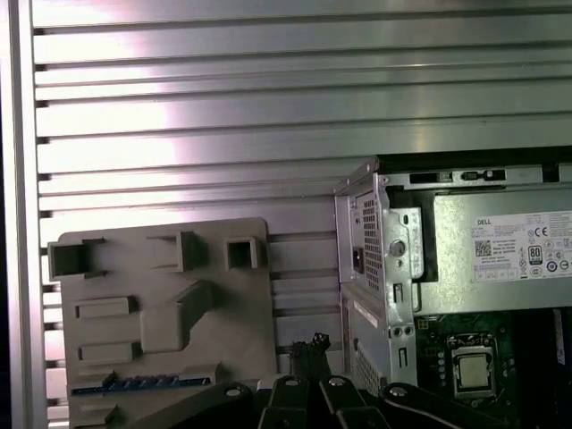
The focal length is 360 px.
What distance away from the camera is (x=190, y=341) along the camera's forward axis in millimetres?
367

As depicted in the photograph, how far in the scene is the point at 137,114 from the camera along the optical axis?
1.247 feet

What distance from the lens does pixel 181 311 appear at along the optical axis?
0.236 metres

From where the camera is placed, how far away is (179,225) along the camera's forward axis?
374 millimetres

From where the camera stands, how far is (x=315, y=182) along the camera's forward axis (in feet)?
1.250

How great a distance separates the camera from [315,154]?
15.04 inches

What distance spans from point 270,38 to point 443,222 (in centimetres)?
28.3

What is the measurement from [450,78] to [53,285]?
48.9cm

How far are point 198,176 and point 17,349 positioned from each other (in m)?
0.264

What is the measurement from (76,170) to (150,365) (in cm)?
22.2

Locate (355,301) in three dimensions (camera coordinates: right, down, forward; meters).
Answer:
(0.059, 0.069, 0.299)

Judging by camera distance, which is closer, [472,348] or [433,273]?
[433,273]

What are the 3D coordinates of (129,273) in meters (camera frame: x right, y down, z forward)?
(-0.161, 0.057, 0.366)

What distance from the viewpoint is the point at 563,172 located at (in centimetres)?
21.8

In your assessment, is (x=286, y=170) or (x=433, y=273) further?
(x=286, y=170)

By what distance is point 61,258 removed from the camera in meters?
0.339

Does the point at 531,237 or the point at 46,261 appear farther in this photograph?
the point at 46,261

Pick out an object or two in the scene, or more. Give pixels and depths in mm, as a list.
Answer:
- grey holder block (162,323): 230 mm
